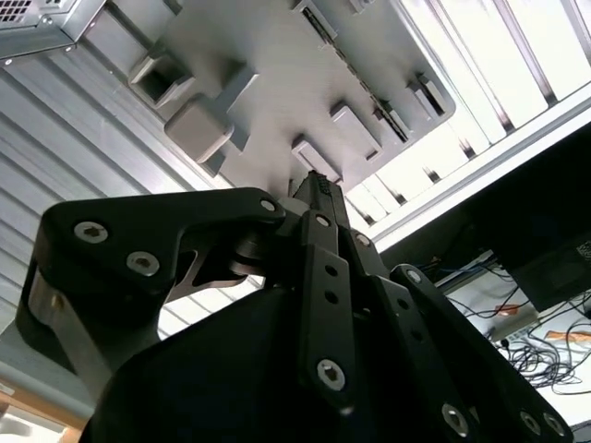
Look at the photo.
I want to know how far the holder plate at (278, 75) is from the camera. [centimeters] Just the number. 31.5
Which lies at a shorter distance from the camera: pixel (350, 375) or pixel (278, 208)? pixel (350, 375)
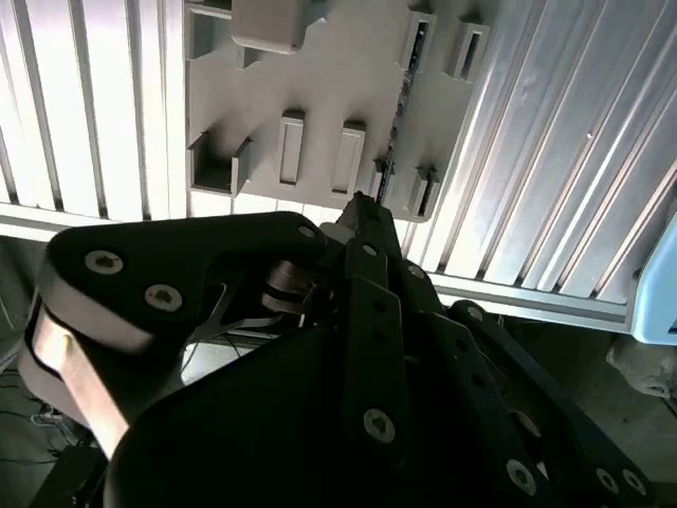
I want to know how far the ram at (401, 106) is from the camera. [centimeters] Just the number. 31.4
